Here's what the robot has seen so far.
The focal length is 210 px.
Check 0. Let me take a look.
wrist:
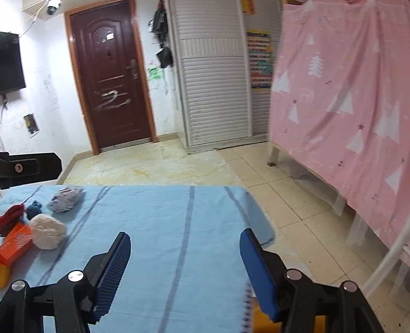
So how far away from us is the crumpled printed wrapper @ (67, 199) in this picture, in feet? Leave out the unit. 0.9
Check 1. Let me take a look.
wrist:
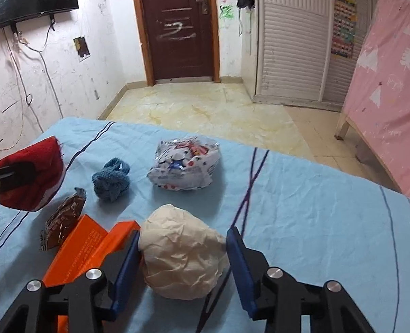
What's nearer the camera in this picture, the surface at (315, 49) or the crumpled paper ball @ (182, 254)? crumpled paper ball @ (182, 254)
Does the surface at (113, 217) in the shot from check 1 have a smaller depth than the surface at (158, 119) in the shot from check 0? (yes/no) yes
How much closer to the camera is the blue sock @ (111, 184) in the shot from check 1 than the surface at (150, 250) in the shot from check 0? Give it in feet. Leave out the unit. 0.2
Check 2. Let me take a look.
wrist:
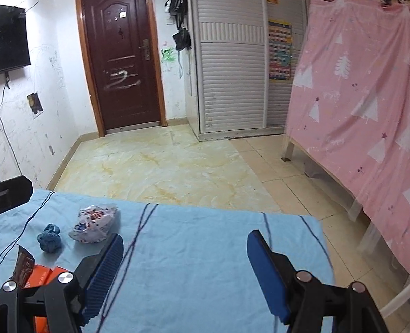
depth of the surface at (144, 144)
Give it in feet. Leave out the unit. 7.2
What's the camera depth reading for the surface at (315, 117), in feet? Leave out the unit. 4.5
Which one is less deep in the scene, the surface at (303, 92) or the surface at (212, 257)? surface at (212, 257)
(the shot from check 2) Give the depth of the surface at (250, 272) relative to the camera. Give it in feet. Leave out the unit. 0.7
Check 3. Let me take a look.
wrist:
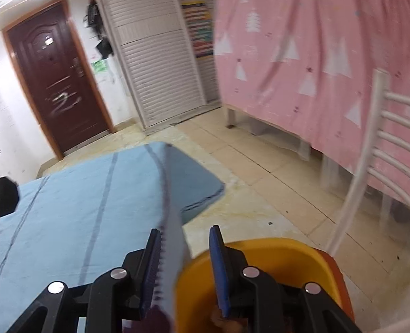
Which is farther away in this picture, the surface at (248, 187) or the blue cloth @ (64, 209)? surface at (248, 187)
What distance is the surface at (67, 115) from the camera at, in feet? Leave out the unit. 7.1
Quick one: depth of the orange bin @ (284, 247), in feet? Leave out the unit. 0.9
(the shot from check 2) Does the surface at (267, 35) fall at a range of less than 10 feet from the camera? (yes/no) yes
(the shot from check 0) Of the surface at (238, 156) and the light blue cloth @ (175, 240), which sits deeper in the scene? surface at (238, 156)
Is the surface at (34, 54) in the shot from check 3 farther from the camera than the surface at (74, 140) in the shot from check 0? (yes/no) no
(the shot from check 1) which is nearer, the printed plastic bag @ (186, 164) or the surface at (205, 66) printed plastic bag @ (186, 164)
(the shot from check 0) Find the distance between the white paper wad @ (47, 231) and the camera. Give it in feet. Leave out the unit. 0.7
